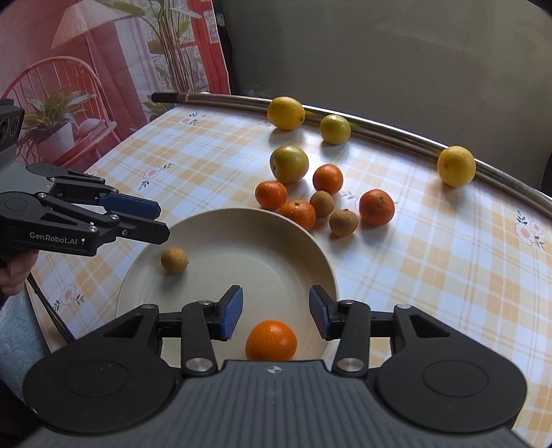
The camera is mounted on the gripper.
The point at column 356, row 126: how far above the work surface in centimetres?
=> ~1.6 centimetres
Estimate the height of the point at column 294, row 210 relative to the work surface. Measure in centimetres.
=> ~2.9 centimetres
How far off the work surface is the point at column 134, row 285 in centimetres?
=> ~2.1 centimetres
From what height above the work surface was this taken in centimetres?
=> ~21.0 centimetres
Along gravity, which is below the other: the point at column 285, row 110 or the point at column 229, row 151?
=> the point at column 229, row 151
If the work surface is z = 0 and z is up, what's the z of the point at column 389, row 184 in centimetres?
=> ~0.0 centimetres
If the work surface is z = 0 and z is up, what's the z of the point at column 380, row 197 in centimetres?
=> ~3.2 centimetres
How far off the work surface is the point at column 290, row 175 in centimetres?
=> ~2.0 centimetres
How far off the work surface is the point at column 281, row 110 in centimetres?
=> ~4.0 centimetres
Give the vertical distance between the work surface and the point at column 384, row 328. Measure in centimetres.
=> ~11.7 centimetres
